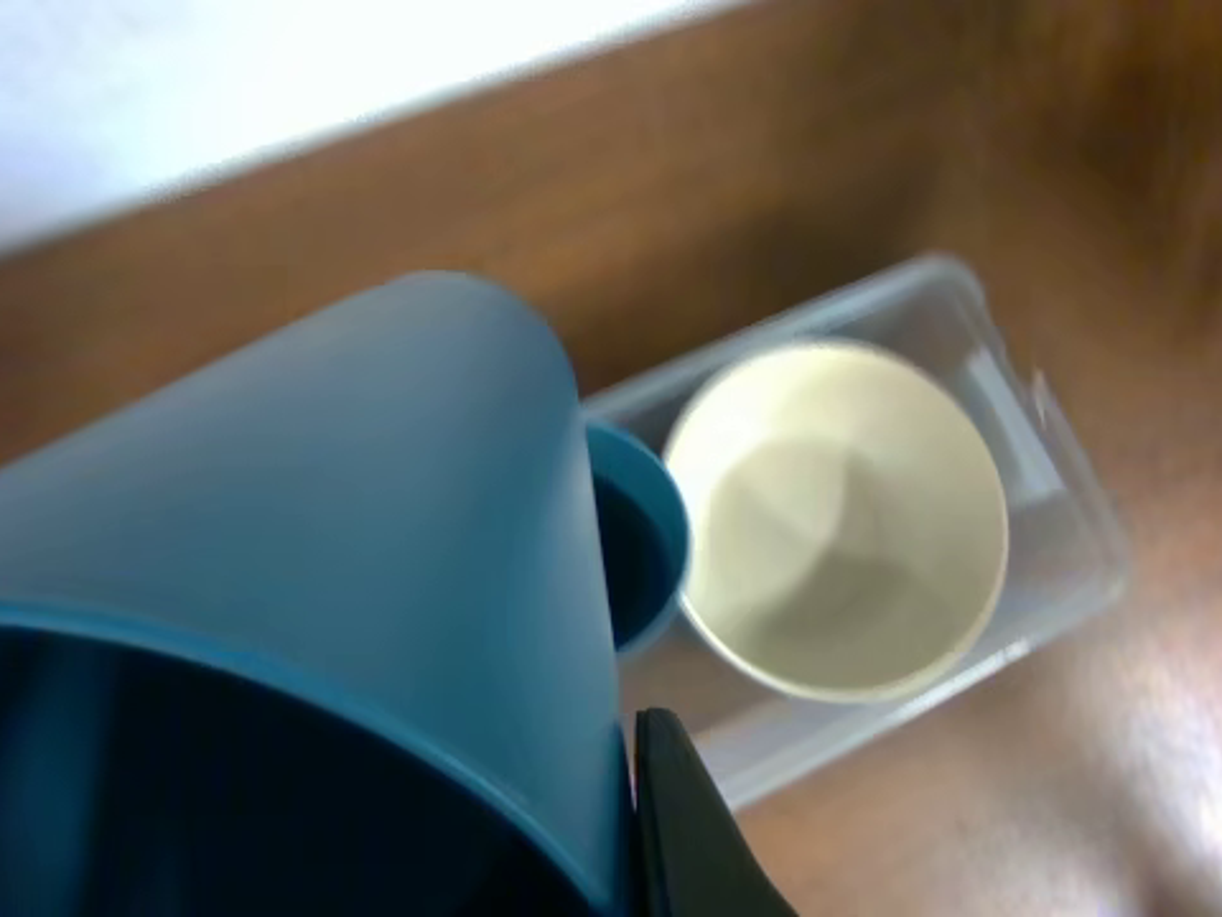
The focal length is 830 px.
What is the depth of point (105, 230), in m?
0.490
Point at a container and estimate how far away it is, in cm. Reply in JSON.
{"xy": [772, 737], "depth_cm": 45.3}
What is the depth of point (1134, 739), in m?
0.471
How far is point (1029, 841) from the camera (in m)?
0.454
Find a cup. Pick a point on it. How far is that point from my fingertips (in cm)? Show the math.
Where the fingertips would meet: at (623, 753), depth ≈ 9.5 cm
Cup: at (828, 457), depth ≈ 45.8 cm
Forward = object depth − fingertip depth = 45.8 − 9.5 = 36.3 cm
Right of the fingertips ≈ 11.0 cm
Down from the fingertips ≈ -3.5 cm
Straight-line distance = √(forward² + right² + down²) = √(36.3² + 11.0² + (-3.5)²) = 38.1 cm
